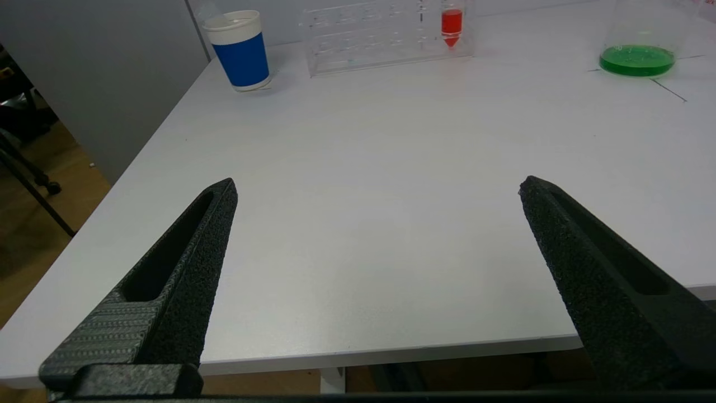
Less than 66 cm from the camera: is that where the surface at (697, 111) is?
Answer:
Yes
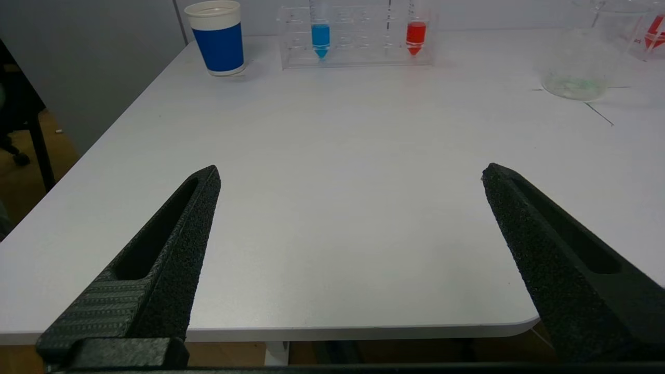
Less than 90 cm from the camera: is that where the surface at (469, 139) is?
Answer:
Yes
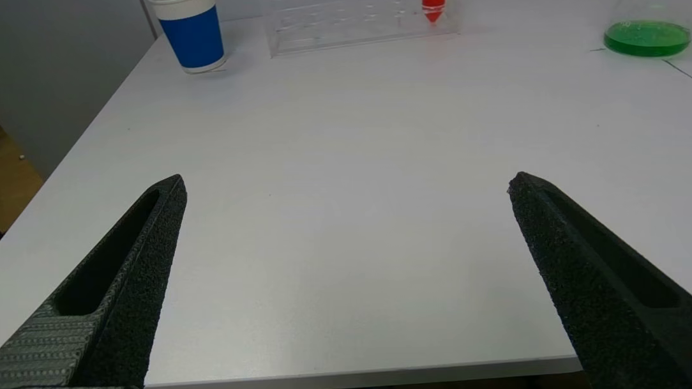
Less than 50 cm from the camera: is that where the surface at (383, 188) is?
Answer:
Yes
